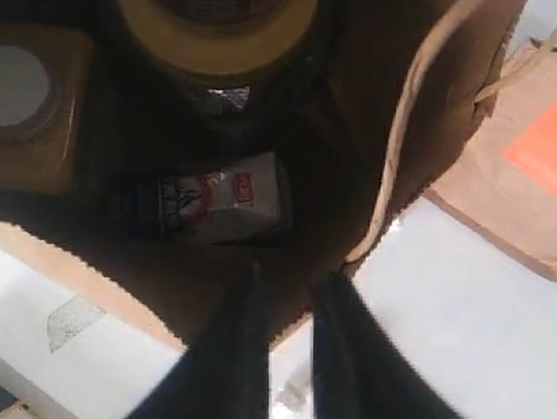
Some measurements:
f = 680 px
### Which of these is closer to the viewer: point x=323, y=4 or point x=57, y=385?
Point x=323, y=4.

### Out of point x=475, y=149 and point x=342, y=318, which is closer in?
Point x=342, y=318.

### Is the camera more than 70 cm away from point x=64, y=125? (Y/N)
N.

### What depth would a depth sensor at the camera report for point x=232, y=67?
29.1 cm.

